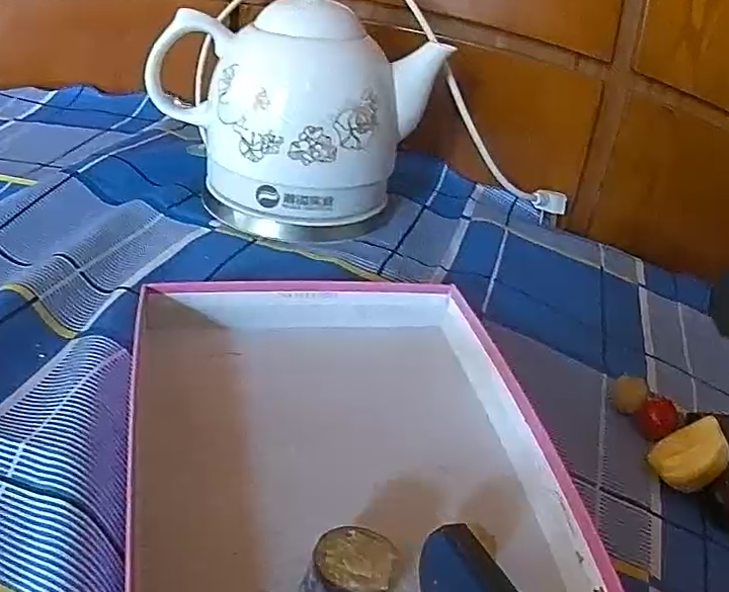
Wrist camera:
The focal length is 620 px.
The white flowered kettle at pixel (x=294, y=121) has a depth from the camera of 41.7 centimetres.
Of the spot at pixel (x=515, y=2) and the pink-rimmed white tray at pixel (x=511, y=399), nearest the camera position is the pink-rimmed white tray at pixel (x=511, y=399).
Along the camera's viewing axis, the spot at pixel (x=303, y=374) is 33.1 centimetres out.
The spot at pixel (x=296, y=396) and the spot at pixel (x=469, y=166) differ in depth, and the closer of them is the spot at pixel (x=296, y=396).
